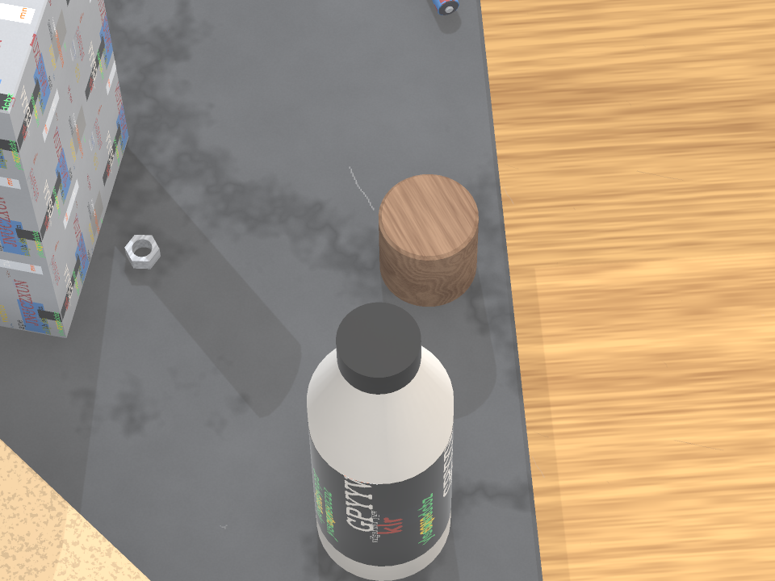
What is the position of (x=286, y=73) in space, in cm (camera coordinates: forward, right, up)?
(114.7, -4.5, 9.6)

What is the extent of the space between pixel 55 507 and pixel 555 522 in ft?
3.095

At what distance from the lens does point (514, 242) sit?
2033 millimetres

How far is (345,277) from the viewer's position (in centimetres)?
109.7

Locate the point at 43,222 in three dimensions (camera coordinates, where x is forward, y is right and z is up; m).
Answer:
(1.009, -0.134, 0.027)

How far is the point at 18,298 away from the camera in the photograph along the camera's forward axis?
1061 millimetres

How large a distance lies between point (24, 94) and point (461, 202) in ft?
0.671

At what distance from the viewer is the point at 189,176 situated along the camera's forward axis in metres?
1.122

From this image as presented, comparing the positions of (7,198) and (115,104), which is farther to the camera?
(115,104)

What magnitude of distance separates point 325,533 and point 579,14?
117.9 centimetres

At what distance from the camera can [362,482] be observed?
950mm

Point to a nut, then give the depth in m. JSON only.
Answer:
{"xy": [139, 244], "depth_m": 1.102}

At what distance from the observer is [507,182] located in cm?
206.0

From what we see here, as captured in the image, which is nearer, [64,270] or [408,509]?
[408,509]

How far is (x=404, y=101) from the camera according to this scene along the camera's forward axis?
1140mm

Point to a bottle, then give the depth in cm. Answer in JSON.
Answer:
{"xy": [381, 446], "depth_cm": 93.0}

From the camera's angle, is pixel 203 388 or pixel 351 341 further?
pixel 203 388

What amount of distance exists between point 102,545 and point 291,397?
0.111 metres

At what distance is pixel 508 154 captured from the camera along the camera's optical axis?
2073 mm
